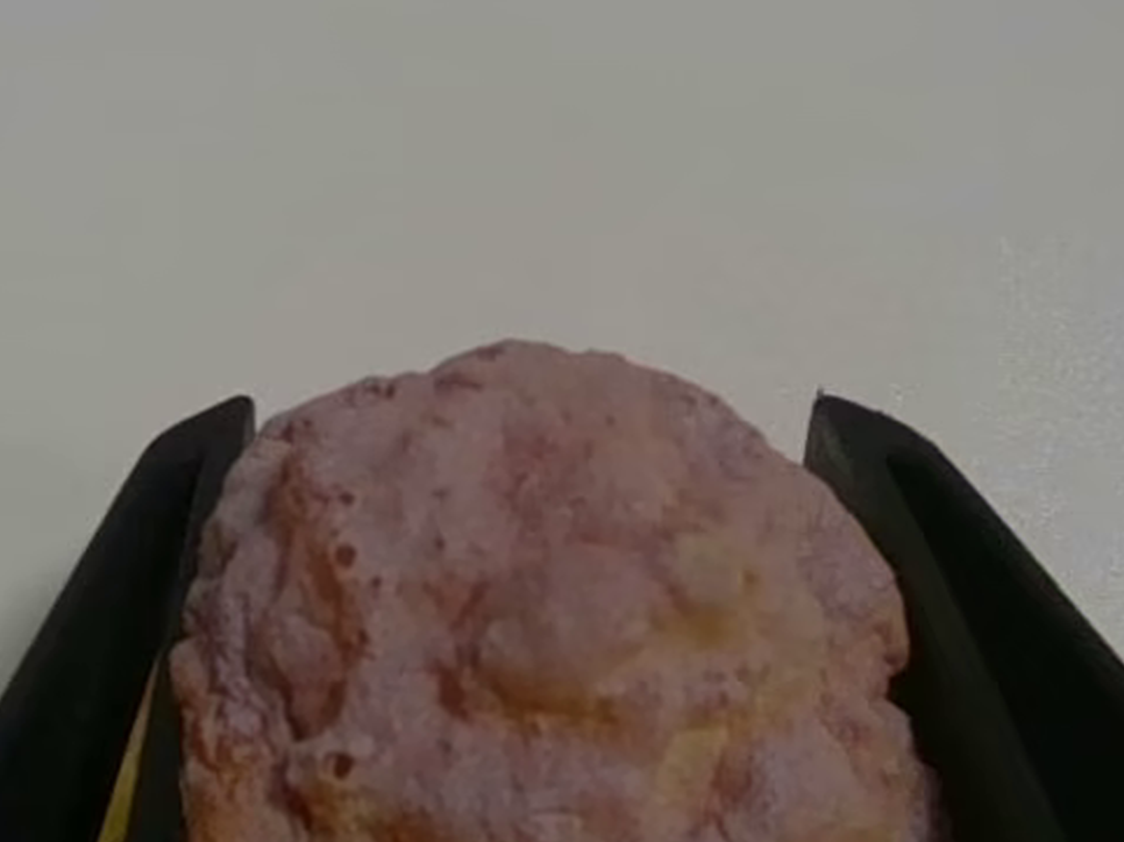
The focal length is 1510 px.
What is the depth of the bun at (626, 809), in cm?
9.5
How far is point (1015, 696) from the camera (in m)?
0.100
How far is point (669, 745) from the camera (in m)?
0.089
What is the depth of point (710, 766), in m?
0.090
